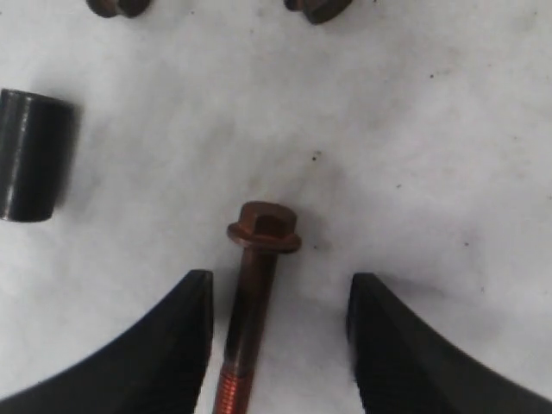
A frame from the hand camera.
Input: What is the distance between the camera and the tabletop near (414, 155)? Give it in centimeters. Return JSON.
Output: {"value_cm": 11.7}
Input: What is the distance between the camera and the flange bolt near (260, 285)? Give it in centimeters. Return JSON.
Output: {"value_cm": 11.8}
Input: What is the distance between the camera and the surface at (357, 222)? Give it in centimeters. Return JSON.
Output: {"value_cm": 12.0}
